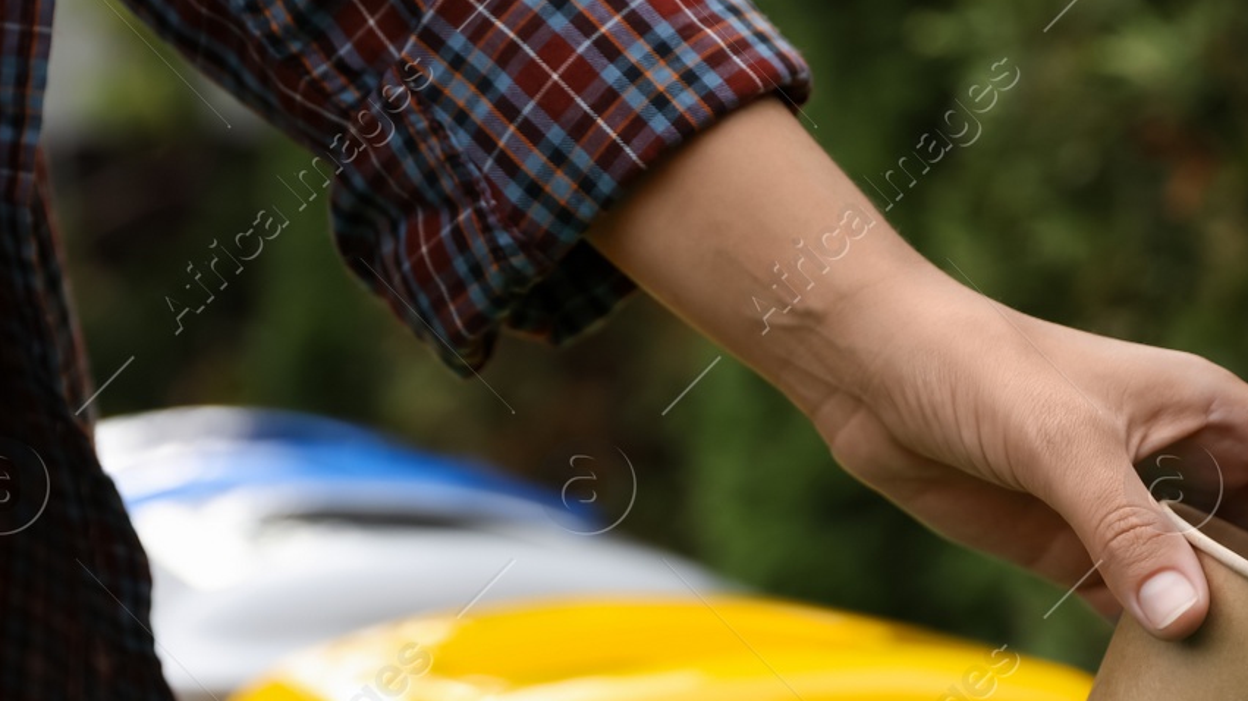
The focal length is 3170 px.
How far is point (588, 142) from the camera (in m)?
0.871
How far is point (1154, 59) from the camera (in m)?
1.671
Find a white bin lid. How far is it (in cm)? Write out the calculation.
Location: (336, 537)
Edge pixels: (135, 524), (731, 588)
Size in pixels = √((731 - 135)² + (588 - 524)²) = 599 px
Real size ≈ 28.7 cm
Distance from the camera = focal length × real size / size in pixels = 3170 × 28.7 / 599 = 151.9 cm
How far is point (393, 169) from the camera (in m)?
0.920
